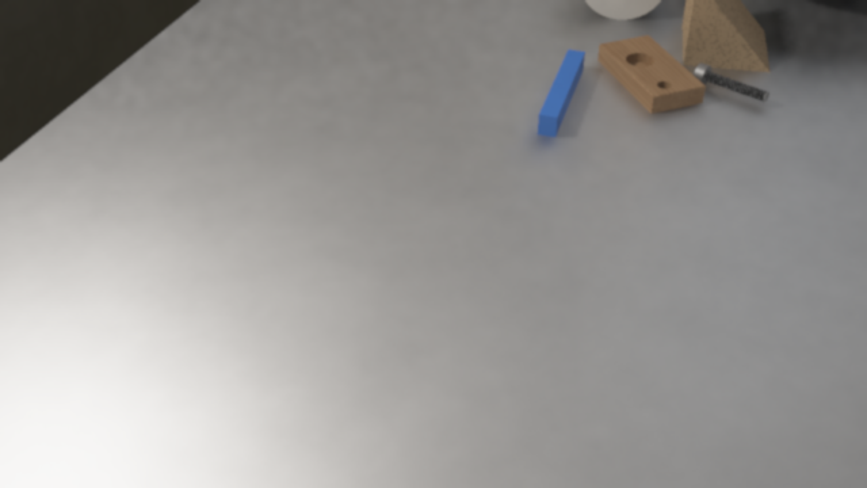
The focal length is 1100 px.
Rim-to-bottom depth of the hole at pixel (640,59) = 7 mm
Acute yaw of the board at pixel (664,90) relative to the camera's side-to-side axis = 69°
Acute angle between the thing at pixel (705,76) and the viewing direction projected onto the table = 51°
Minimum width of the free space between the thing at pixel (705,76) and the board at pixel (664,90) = 5 mm
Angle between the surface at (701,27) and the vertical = 0°
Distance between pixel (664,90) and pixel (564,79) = 69 mm
